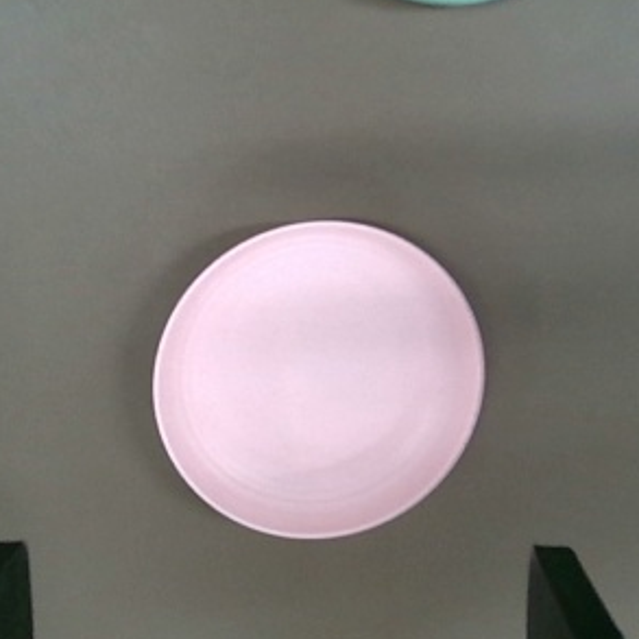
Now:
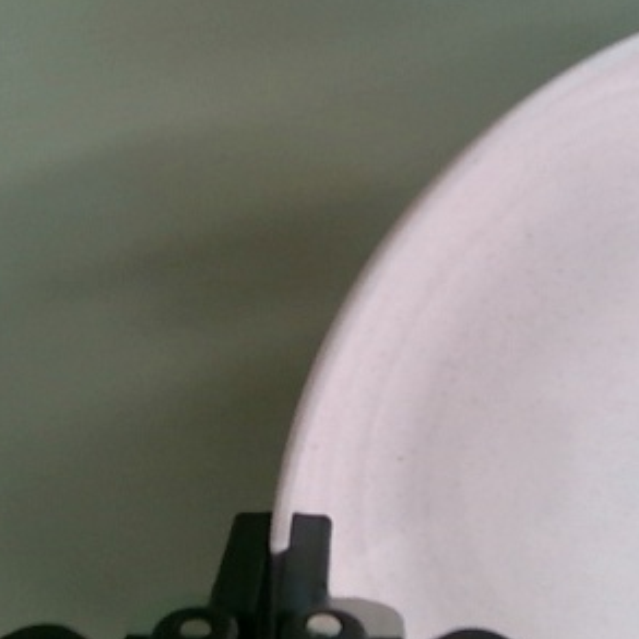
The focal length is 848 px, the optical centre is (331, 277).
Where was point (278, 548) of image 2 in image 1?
on the gripper
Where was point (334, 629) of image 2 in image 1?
on the gripper
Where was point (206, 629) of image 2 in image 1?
on the gripper
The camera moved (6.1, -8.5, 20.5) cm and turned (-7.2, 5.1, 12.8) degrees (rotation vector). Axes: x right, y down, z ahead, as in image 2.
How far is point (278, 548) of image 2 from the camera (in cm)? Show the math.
Same point in image 1: it moves with the camera, so can't triangulate
Depth by eye ≈ 15.0 cm
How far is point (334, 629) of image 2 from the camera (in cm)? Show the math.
Same point in image 1: it moves with the camera, so can't triangulate
Depth by eye ≈ 11.7 cm
